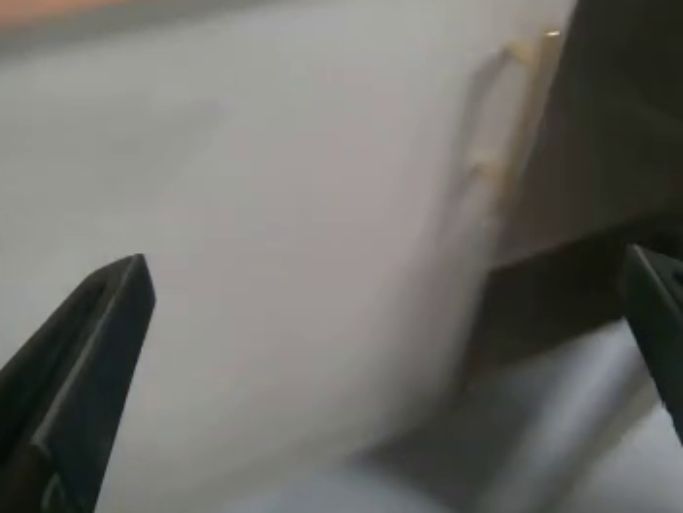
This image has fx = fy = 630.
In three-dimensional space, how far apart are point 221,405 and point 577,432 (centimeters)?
My estimate is 62.8 cm.
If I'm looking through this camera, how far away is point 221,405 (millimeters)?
Point 221,405 sits about 492 mm away.
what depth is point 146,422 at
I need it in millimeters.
Its depth is about 462 mm.
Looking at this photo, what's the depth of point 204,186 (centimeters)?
Around 31.5 cm.
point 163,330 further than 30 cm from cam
Yep
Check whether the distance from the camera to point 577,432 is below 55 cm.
Nope
